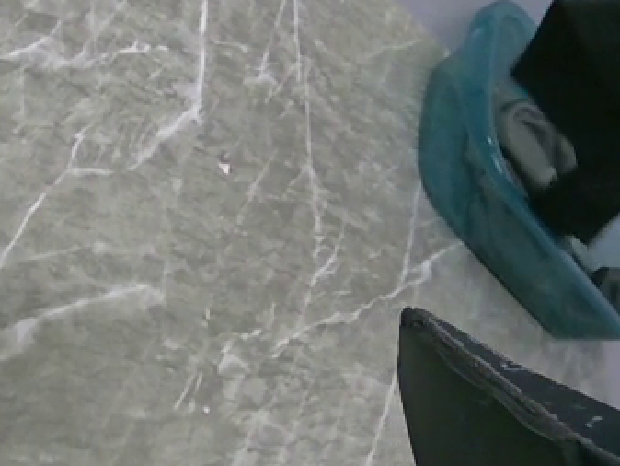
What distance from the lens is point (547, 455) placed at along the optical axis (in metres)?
0.087

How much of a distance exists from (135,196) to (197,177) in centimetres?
5.4

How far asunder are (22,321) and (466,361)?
278 mm

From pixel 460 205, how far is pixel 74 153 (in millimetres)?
391

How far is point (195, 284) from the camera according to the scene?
0.430 meters

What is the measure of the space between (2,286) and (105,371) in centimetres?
7.1

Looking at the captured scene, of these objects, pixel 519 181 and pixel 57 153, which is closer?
pixel 57 153

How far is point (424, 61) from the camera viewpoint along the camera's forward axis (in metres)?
0.736

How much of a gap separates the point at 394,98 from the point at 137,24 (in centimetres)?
29.0

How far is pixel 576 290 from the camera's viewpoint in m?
0.675

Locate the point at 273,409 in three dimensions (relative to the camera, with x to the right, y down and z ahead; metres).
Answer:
(-0.024, 0.111, 0.451)

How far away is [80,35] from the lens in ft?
1.351

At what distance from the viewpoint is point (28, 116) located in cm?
37.0

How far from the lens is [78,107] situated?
0.397 metres

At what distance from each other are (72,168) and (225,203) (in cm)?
11.4

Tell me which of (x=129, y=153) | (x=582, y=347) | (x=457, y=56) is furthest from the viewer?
(x=582, y=347)

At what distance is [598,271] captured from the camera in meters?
0.791

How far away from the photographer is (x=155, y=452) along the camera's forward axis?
0.377 metres

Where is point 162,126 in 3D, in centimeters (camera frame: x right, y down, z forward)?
(-9.2, -6.7, 44.4)

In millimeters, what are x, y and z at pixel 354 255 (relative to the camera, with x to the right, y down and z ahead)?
(32, 17, 560)

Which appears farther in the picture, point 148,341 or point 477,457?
point 148,341

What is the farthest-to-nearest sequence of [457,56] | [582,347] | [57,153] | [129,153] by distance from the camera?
[582,347] → [457,56] → [129,153] → [57,153]

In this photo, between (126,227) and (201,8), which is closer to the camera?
(126,227)
